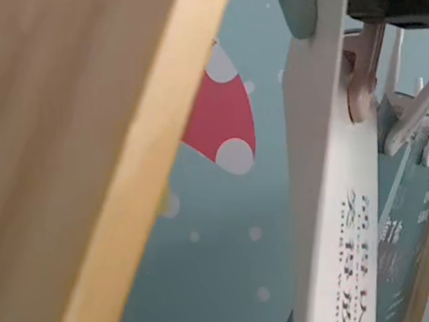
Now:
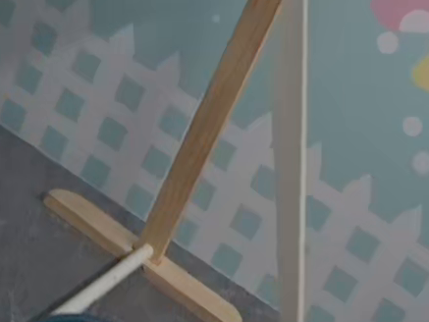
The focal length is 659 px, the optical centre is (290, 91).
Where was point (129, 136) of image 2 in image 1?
out of view
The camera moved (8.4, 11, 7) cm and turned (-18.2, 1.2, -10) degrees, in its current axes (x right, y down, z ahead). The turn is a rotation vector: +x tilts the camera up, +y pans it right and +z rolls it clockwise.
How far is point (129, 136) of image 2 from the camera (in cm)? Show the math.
Match in image 1: out of view, so can't triangulate
Depth by eye ≈ 74.4 cm
